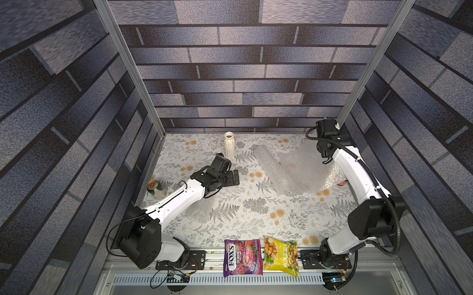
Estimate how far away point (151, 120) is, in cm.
114.2
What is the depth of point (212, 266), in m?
0.754
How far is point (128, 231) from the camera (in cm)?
43.5
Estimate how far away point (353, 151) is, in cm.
54.8
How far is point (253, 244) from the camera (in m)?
0.775
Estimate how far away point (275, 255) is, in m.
0.733
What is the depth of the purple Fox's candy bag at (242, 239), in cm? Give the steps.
True size ≈ 15.8 cm
Edge pixels: (224, 239), (260, 239)
Apparent size = 260 - 224 = 36 px
Focal length ≈ 180 px
Distance from the camera = focal length × true size / apparent size = 180 × 15.8 / 36 = 79.0 cm
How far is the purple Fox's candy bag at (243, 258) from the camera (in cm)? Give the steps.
True size ≈ 16.2 cm
Edge pixels: (224, 258), (262, 258)
Apparent size = 262 - 224 = 38 px
Distance from the camera = focal length × true size / apparent size = 180 × 16.2 / 38 = 76.7 cm
